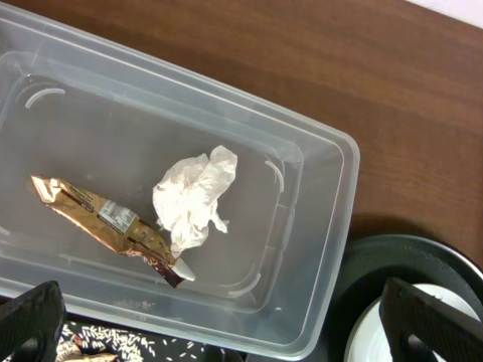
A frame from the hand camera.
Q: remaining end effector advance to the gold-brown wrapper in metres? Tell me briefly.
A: Looks like 0.181 metres.
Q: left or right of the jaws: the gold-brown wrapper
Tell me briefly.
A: Easy: left.
